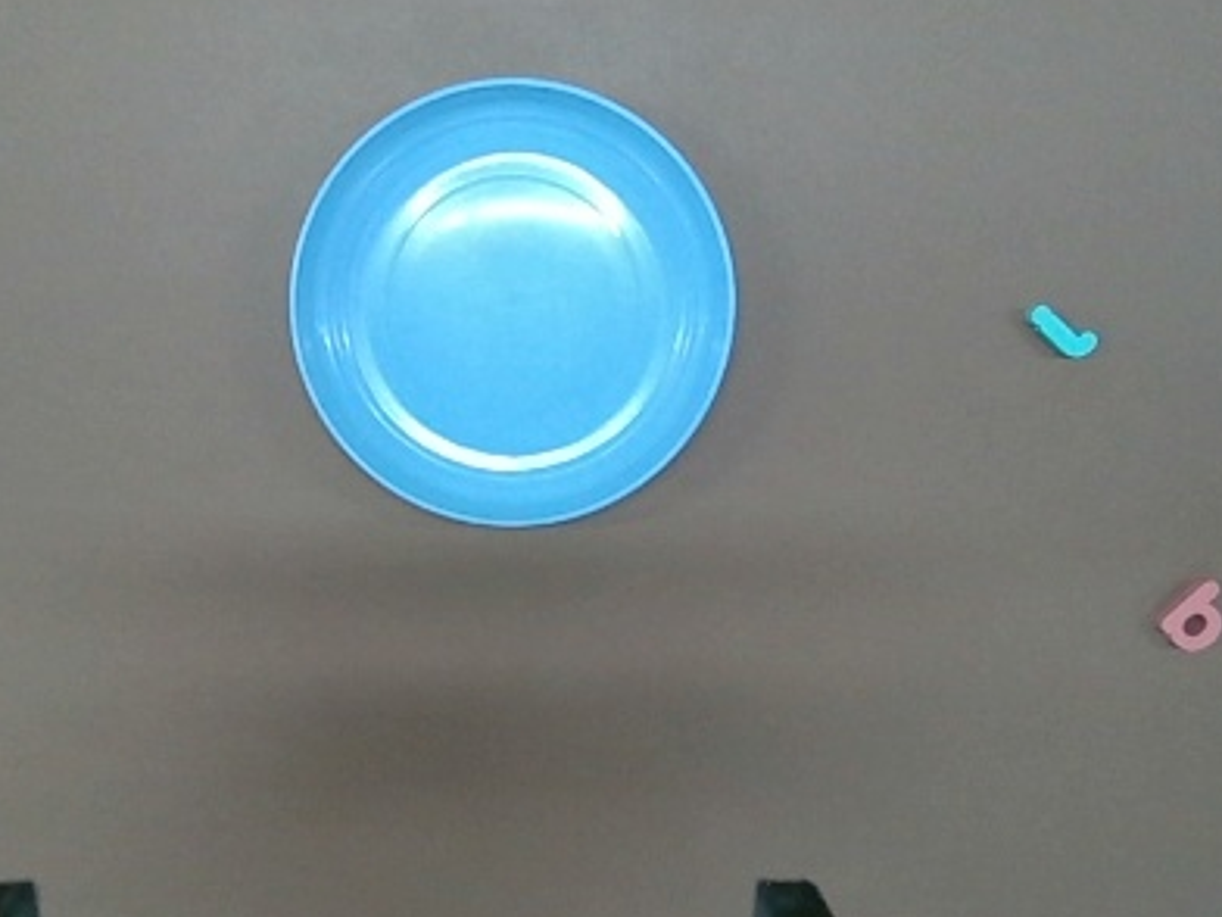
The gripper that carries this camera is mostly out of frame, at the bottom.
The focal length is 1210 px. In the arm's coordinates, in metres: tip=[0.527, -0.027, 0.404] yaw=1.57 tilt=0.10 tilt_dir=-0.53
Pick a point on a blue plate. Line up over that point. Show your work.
Blue plate: at (512, 297)
Spot straight below the gripper: (497, 436)
Offset right in the image ≈ 0.008 m
Offset up in the image ≈ 0.064 m
Image right, in the arm's axes = (cos(yaw), sin(yaw)) = (cos(1.57), sin(1.57)) = (0.001, 1.000)
Image up, in the arm's axes = (-sin(yaw), cos(yaw)) = (-1.000, 0.001)
Move = offset right · image right + offset up · image up = 0.008 · (0.001, 1.000) + 0.064 · (-1.000, 0.001) = (-0.064, 0.008) m
Goal = tip + move = (0.527, -0.027) + (-0.064, 0.008) = (0.463, -0.019) m
Distance to move = √((-0.064)² + 0.008²) = 0.064 m
Lined up before moving (within 0.02 m)? 0.064 ≥ 0.02, so no
